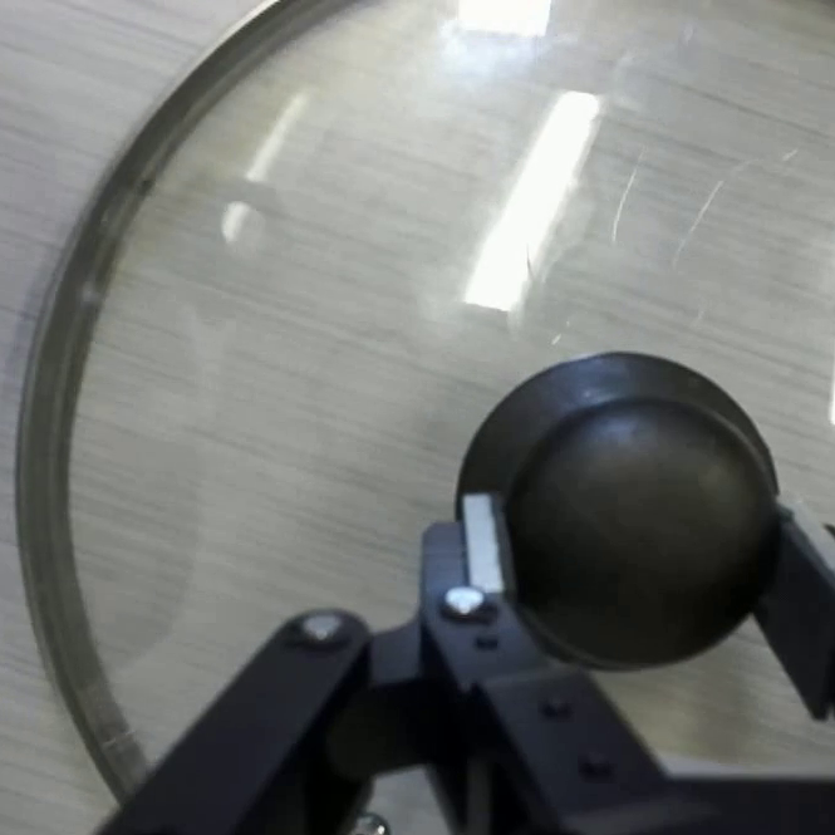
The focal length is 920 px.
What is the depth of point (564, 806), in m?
0.08
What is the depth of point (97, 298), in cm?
21.2
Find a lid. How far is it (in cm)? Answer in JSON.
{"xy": [453, 192], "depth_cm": 21.0}
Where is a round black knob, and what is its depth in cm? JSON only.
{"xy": [622, 456], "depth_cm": 15.6}
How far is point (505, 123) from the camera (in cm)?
20.9
